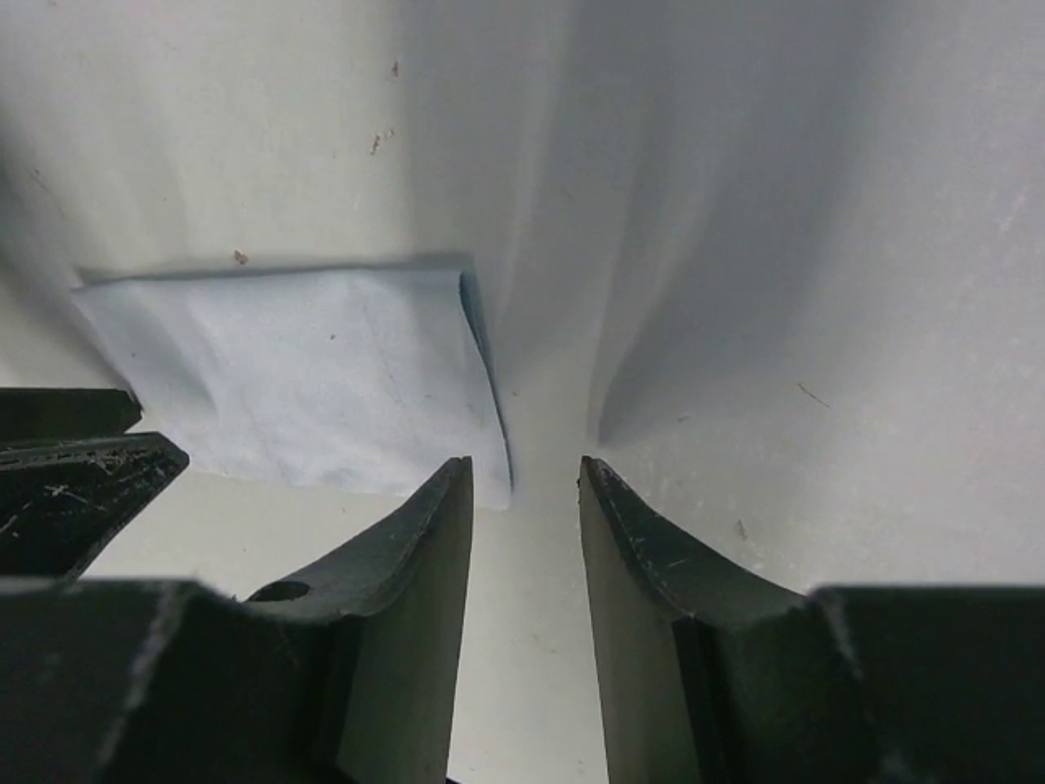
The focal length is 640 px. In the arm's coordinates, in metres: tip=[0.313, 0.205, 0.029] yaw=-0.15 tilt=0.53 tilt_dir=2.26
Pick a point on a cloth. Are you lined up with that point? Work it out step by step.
Cloth: at (332, 376)
Spot straight below the gripper: (546, 439)
Offset right in the picture ≈ -0.063 m
Offset up in the picture ≈ 0.005 m
Picture right, in the arm's axes = (cos(yaw), sin(yaw)) = (cos(-0.15), sin(-0.15)) = (0.989, -0.149)
Picture up, in the arm's axes = (-sin(yaw), cos(yaw)) = (0.149, 0.989)
Move = offset right * picture right + offset up * picture up = -0.063 * (0.989, -0.149) + 0.005 * (0.149, 0.989) = (-0.062, 0.014) m
Goal = tip + move = (0.313, 0.205) + (-0.062, 0.014) = (0.251, 0.219) m
Distance to move = sqrt((-0.062)^2 + 0.014^2) = 0.064 m
Lined up (within 0.02 m)? 0.064 >= 0.02, so no
